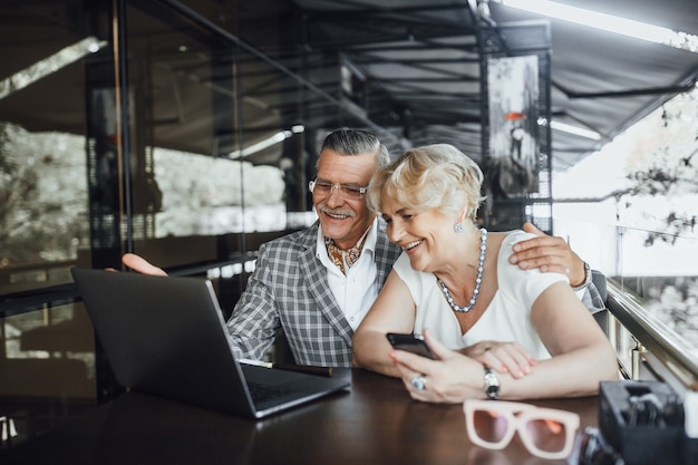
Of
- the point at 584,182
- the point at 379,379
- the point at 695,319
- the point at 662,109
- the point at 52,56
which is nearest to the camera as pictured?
the point at 379,379

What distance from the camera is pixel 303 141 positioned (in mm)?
6953

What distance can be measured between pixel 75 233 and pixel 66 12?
1.05 meters

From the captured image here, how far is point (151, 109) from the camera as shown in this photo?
152 inches

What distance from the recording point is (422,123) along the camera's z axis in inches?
517

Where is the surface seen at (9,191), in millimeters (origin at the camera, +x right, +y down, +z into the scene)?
(-1405, -171, 2734)

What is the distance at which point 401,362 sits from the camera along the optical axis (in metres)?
1.41

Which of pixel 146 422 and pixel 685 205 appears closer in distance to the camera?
pixel 146 422

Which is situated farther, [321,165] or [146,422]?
[321,165]

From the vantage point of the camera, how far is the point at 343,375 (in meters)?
1.67

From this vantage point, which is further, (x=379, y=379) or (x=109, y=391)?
(x=109, y=391)

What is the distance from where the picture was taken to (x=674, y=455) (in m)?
0.95

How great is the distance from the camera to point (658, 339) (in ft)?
5.95

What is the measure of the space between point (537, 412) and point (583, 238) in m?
4.10

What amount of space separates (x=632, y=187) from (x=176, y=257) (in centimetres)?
567

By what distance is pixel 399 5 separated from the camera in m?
7.04

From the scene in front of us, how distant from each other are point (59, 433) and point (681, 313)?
207cm

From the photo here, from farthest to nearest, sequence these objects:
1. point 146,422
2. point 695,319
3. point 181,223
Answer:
point 181,223
point 695,319
point 146,422

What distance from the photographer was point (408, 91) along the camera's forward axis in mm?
11078

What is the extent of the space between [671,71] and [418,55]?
3.03m

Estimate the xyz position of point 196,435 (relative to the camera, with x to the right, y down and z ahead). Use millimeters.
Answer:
(-286, 381, 1241)

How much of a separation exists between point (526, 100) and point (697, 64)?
1691mm

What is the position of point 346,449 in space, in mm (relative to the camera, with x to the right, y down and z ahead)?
(-5, 379, 1151)
